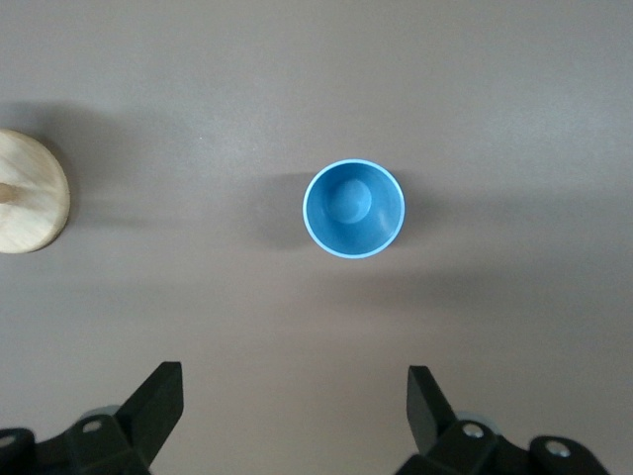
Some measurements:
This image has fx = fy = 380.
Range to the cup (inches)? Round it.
Roughly 16 inches.

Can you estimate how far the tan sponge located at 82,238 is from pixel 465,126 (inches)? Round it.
No tan sponge visible.

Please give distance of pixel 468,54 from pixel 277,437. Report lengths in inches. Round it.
Roughly 19 inches.

